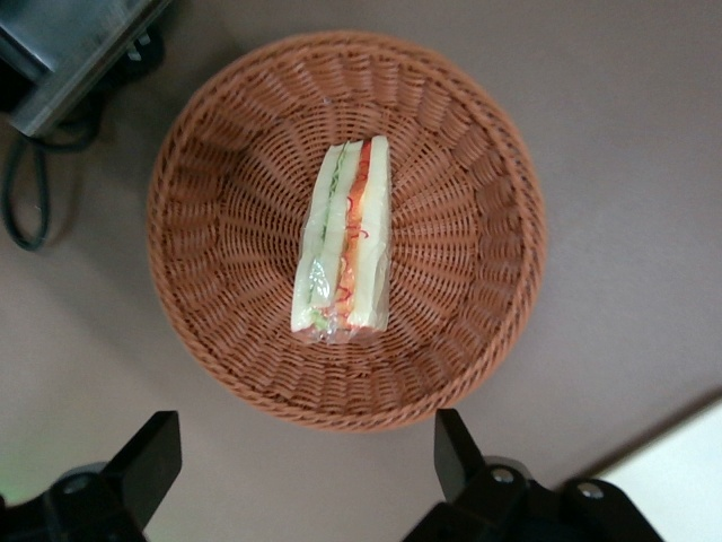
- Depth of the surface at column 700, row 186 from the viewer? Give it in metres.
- Approximately 0.330 metres.
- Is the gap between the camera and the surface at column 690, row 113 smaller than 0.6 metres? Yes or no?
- yes
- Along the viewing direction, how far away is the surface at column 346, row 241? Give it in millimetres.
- About 273 millimetres from the camera.
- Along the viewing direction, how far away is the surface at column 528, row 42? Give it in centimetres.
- The depth is 32.2 centimetres.
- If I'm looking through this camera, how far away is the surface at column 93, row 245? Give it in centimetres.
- That's 40.1 centimetres.
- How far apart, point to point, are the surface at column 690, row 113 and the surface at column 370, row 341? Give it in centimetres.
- Around 29.9 centimetres, point to point.
